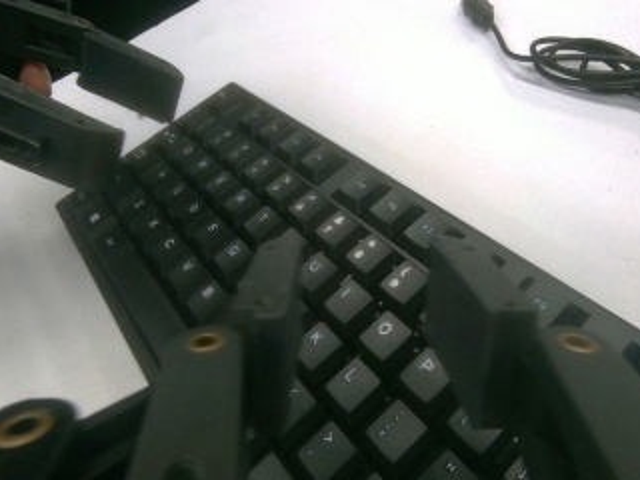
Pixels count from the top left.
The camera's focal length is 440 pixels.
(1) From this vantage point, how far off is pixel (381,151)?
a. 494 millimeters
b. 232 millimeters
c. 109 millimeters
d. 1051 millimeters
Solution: b.
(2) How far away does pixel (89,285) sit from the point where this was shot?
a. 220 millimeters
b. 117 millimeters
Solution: a.
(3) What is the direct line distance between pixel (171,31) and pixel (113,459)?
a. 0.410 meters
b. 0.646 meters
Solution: a.
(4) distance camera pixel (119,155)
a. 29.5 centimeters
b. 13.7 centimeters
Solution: b.
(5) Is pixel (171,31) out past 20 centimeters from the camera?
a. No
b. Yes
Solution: b.
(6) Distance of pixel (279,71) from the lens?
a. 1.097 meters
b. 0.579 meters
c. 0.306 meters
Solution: c.
